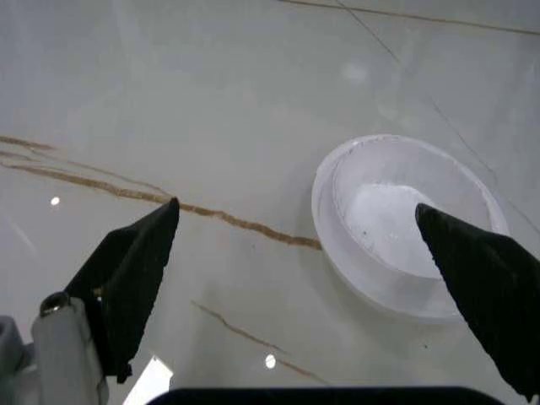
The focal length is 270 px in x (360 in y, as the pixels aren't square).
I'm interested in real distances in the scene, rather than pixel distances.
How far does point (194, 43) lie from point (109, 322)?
0.26 m

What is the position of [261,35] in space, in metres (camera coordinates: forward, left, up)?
(0.295, 0.006, 0.139)

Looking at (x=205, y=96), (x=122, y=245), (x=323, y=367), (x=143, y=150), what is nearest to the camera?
(x=122, y=245)

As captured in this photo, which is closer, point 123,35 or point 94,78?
point 94,78

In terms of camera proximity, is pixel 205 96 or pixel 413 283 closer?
pixel 413 283

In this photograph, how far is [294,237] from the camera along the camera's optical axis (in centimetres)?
15.3

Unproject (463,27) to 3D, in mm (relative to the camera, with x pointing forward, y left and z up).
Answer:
(302, -221, 150)

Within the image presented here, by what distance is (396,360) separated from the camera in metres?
0.12

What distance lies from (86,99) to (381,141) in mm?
237

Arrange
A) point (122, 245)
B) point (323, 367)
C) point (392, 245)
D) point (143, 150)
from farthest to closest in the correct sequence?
point (143, 150) > point (392, 245) > point (323, 367) > point (122, 245)

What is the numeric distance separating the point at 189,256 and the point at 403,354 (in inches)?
4.32

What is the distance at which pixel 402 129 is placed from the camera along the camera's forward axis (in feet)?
0.67

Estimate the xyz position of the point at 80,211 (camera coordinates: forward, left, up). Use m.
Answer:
(0.165, 0.113, -0.003)

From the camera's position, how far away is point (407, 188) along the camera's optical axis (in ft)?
0.56

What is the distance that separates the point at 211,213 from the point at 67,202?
91mm

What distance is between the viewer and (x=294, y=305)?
132 millimetres

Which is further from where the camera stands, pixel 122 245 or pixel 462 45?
pixel 462 45

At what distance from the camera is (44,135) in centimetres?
20.5

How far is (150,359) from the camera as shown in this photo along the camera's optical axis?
0.12 metres

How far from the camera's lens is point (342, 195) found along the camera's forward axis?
16.4 centimetres

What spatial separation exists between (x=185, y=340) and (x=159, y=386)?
17 mm

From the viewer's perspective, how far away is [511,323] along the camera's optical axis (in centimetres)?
7.3

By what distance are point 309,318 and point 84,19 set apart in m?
0.37
